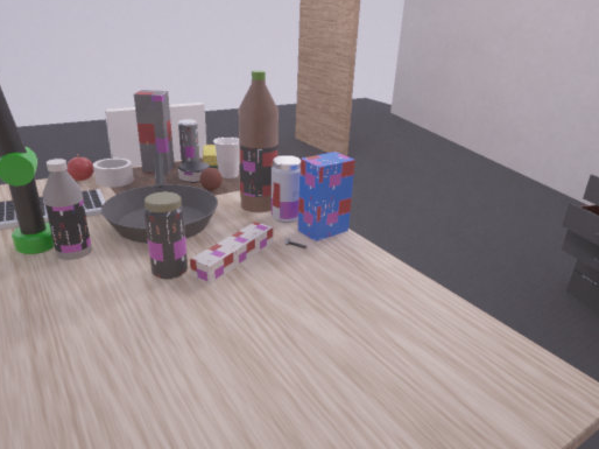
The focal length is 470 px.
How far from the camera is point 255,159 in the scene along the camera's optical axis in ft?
3.424

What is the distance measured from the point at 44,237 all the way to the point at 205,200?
337 mm

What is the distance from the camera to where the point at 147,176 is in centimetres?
128.8

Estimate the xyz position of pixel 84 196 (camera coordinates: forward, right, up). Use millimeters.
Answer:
(1106, -505, 66)

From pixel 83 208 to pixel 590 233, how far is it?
203.1 cm

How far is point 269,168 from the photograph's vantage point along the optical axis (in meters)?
1.063

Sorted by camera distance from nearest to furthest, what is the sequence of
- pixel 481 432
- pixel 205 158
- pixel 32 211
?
pixel 481 432
pixel 32 211
pixel 205 158

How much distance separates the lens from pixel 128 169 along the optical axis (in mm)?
1223

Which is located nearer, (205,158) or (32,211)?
(32,211)

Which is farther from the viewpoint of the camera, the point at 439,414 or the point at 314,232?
the point at 314,232

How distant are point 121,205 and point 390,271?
0.608 metres

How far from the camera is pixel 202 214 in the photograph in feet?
3.511

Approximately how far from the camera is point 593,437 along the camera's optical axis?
61.40 inches

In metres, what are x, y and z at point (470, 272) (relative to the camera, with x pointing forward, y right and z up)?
(2.541, 0.941, -0.263)

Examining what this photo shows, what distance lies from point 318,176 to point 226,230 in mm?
241

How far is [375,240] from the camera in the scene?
111.95 inches

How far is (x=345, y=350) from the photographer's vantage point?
671 mm
